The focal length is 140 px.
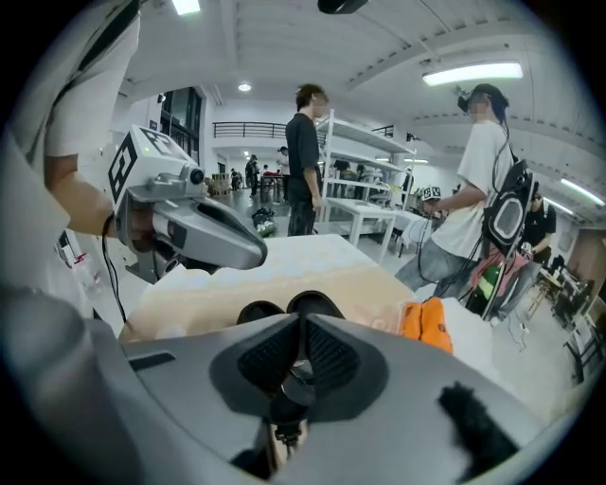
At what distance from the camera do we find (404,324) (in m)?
0.15

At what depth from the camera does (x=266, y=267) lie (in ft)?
1.15

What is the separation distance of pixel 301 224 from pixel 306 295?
3.623ft

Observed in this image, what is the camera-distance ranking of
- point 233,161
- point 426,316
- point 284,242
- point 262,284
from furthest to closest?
1. point 233,161
2. point 284,242
3. point 262,284
4. point 426,316

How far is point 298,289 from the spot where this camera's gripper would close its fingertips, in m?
0.19

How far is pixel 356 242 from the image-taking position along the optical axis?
1534 mm

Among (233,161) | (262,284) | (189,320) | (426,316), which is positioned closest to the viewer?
(426,316)

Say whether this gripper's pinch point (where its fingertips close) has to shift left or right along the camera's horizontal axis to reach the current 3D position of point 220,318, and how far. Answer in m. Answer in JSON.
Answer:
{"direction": "left", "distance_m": 0.141}

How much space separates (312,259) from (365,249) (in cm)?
224.9

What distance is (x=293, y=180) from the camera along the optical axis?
1.17 metres

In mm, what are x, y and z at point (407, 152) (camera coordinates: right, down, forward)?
(2154, -1921, 2333)

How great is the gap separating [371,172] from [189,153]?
5925 millimetres

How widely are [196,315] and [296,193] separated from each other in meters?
1.14

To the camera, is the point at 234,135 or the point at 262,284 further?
the point at 234,135

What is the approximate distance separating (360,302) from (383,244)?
1.75 m

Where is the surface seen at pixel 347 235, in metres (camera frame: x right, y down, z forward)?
(0.830, -0.154, 2.759)

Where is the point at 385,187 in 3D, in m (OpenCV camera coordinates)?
(1.463, -1.033, 2.313)

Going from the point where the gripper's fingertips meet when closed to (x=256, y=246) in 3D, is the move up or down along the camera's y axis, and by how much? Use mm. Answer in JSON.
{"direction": "up", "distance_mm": 50}

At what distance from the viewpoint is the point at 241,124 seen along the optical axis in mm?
5270

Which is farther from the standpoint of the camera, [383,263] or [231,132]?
[231,132]

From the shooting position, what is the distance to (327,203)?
2.11 meters

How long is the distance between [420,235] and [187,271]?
2.85 meters

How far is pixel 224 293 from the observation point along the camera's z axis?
258 mm

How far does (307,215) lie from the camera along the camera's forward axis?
125.4 cm

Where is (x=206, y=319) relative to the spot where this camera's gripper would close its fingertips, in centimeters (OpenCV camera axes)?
(-16.5, 7.9, 9.1)

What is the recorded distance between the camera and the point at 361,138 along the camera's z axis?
216.6 centimetres

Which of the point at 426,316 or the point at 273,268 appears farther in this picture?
the point at 273,268
